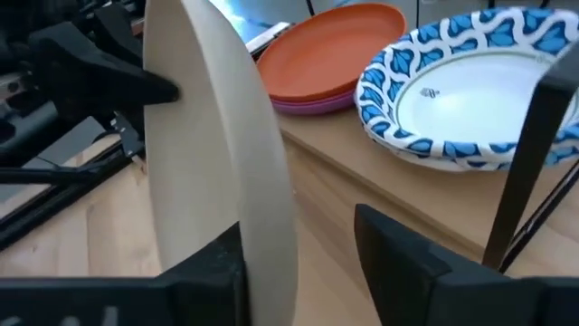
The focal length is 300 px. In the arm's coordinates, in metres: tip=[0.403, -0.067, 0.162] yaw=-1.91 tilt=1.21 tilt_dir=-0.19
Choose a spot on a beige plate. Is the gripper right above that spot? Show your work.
Beige plate: pixel (215, 157)
Spot straight below the gripper: (316, 215)
Offset right in the picture ~ -0.063 m
Offset up in the picture ~ 0.069 m
Picture right, in the arm's axes = (cos(yaw), sin(yaw)) = (cos(-1.91), sin(-1.91)) = (-0.333, -0.943)
Picture up, in the arm's axes = (-sin(yaw), cos(yaw)) = (0.943, -0.333)
Move = offset right * picture right + offset up * picture up = -0.063 * (-0.333, -0.943) + 0.069 * (0.943, -0.333) = (0.086, 0.036) m
Goal = tip + move = (0.403, -0.067) + (0.086, 0.036) = (0.489, -0.031) m
Length of the move = sqrt(0.086**2 + 0.036**2) = 0.093 m
Lined up (within 0.02 m)? 0.093 >= 0.02, so no
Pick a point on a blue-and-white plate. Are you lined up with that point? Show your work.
Blue-and-white plate: pixel (447, 82)
Spot straight below the gripper: (316, 215)
Offset right in the picture ~ 0.119 m
Offset up in the picture ~ 0.199 m
Picture right, in the arm's axes = (cos(yaw), sin(yaw)) = (cos(-1.91), sin(-1.91)) = (-0.333, -0.943)
Picture up, in the arm's axes = (-sin(yaw), cos(yaw)) = (0.943, -0.333)
Move = offset right * picture right + offset up * picture up = 0.119 * (-0.333, -0.943) + 0.199 * (0.943, -0.333) = (0.148, -0.178) m
Goal = tip + move = (0.403, -0.067) + (0.148, -0.178) = (0.551, -0.245) m
Length of the move = sqrt(0.148**2 + (-0.178)**2) = 0.231 m
Lined up (within 0.02 m)? 0.231 >= 0.02, so no
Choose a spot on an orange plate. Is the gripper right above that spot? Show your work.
Orange plate: pixel (312, 63)
Spot straight below the gripper: (316, 215)
Offset right in the picture ~ -0.009 m
Offset up in the picture ~ 0.318 m
Picture right, in the arm's axes = (cos(yaw), sin(yaw)) = (cos(-1.91), sin(-1.91)) = (-0.333, -0.943)
Picture up, in the arm's axes = (-sin(yaw), cos(yaw)) = (0.943, -0.333)
Move = offset right * picture right + offset up * picture up = -0.009 * (-0.333, -0.943) + 0.318 * (0.943, -0.333) = (0.303, -0.097) m
Goal = tip + move = (0.403, -0.067) + (0.303, -0.097) = (0.706, -0.164) m
Length of the move = sqrt(0.303**2 + (-0.097)**2) = 0.318 m
Lined up (within 0.02 m)? 0.318 >= 0.02, so no
